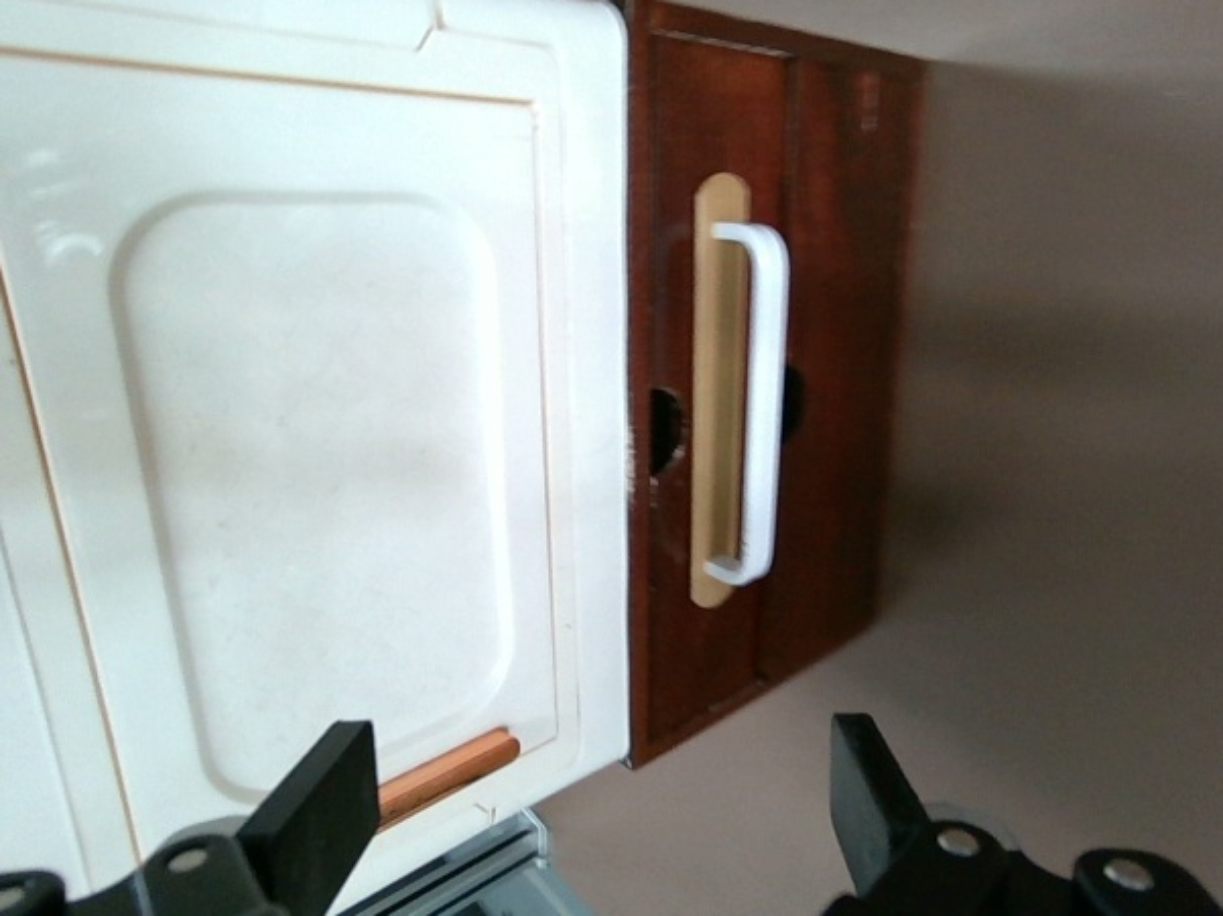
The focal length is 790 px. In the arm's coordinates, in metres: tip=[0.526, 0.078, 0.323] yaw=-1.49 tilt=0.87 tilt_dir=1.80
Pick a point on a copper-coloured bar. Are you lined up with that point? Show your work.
Copper-coloured bar: at (449, 774)
Going straight down, the gripper lands at: (1149, 420)
Gap right in the picture ≈ -0.148 m
Gap up in the picture ≈ -0.127 m
Picture right, in the arm's axes = (cos(yaw), sin(yaw)) = (cos(-1.49), sin(-1.49)) = (0.081, -0.997)
Picture up, in the arm's axes = (-sin(yaw), cos(yaw)) = (0.997, 0.081)
Move = gap right × picture right + gap up × picture up = -0.148 × (0.081, -0.997) + (-0.127) × (0.997, 0.081) = (-0.139, 0.137) m
Goal = tip + move = (0.526, 0.078) + (-0.139, 0.137) = (0.387, 0.215) m
Distance to move = √((-0.139)² + 0.137²) = 0.195 m
Lined up (within 0.02 m)? 0.195 ≥ 0.02, so no
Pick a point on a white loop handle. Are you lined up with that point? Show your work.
White loop handle: at (756, 405)
Going straight down, the gripper lands at: (1149, 420)
Gap right in the picture ≈ -0.108 m
Gap up in the picture ≈ 0.014 m
Picture right, in the arm's axes = (cos(yaw), sin(yaw)) = (cos(-1.49), sin(-1.49)) = (0.081, -0.997)
Picture up, in the arm's axes = (-sin(yaw), cos(yaw)) = (0.997, 0.081)
Move = gap right × picture right + gap up × picture up = -0.108 × (0.081, -0.997) + 0.014 × (0.997, 0.081) = (0.005, 0.109) m
Goal = tip + move = (0.526, 0.078) + (0.005, 0.109) = (0.531, 0.187) m
Distance to move = √(0.005² + 0.109²) = 0.109 m
Lined up (within 0.02 m)? 0.109 ≥ 0.02, so no
